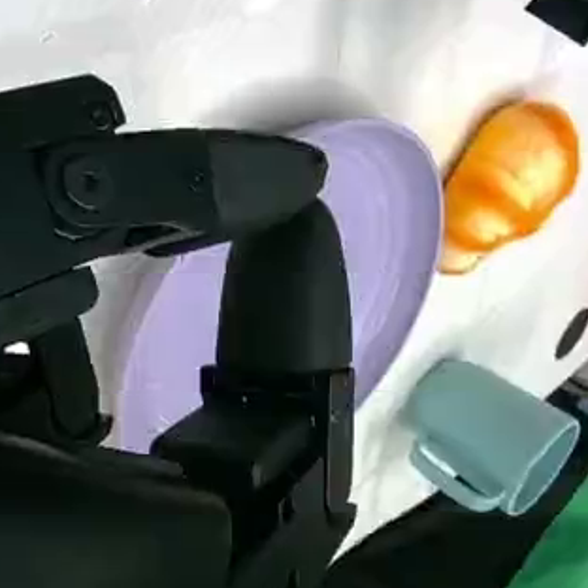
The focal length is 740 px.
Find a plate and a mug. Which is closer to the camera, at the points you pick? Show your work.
Plate: pixel (385, 257), depth ≈ 37.7 cm
Mug: pixel (492, 436), depth ≈ 47.7 cm
Comparison: 37.7 < 47.7
Closer: plate
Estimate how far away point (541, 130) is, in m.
0.382
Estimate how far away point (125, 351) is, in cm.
27.4
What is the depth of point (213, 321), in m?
0.330
